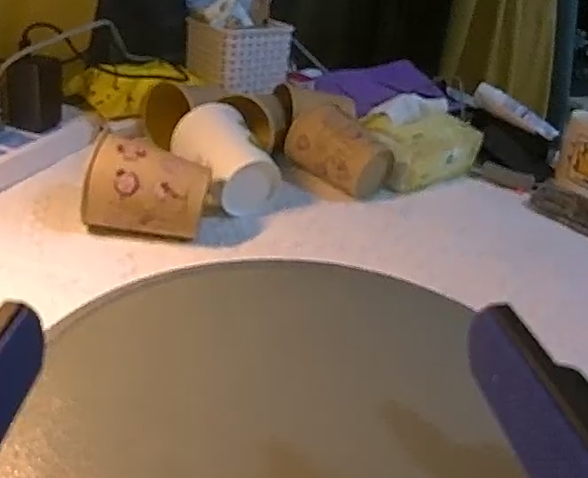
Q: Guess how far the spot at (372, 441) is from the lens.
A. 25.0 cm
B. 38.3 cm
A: A
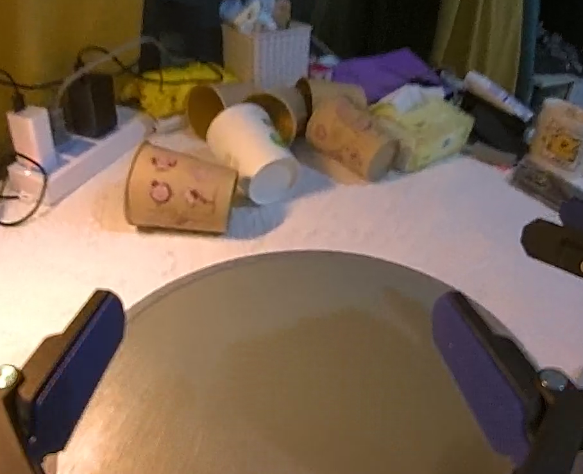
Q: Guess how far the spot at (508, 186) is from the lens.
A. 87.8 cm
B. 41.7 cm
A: B
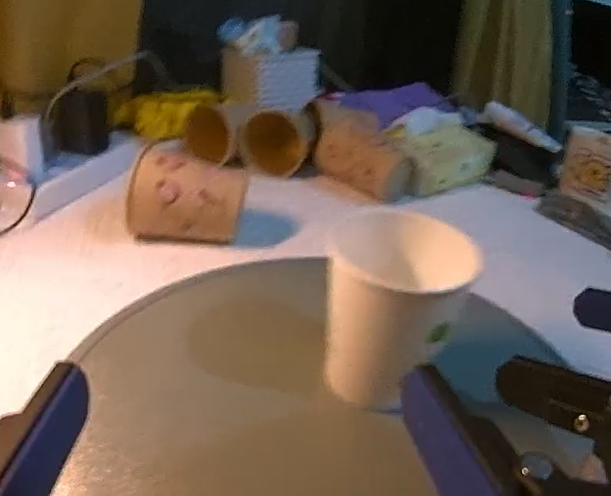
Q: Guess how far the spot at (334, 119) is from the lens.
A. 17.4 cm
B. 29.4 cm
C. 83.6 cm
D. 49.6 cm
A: D
